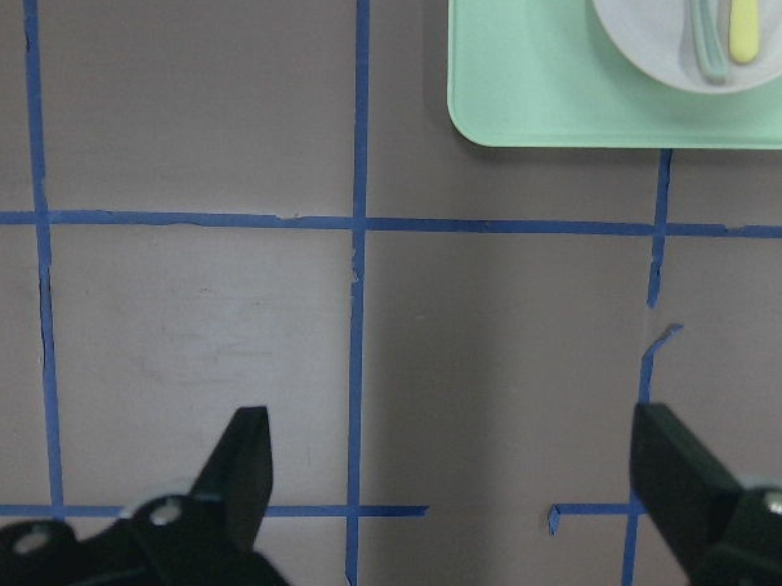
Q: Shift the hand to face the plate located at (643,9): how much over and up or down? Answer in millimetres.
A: 156 to the right and 171 up
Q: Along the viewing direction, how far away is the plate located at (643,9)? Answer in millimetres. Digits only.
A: 442
